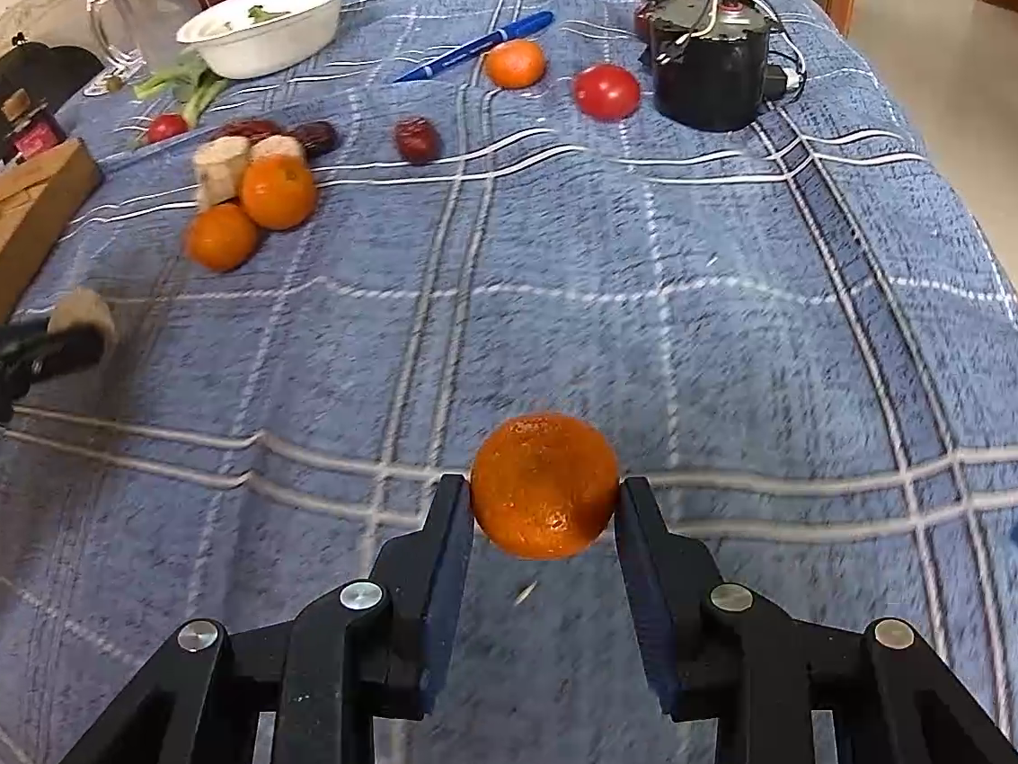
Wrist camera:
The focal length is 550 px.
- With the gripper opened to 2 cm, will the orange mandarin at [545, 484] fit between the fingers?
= No.
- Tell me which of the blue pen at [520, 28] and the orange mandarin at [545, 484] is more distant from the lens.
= blue pen
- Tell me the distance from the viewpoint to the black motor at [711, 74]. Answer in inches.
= 8.6
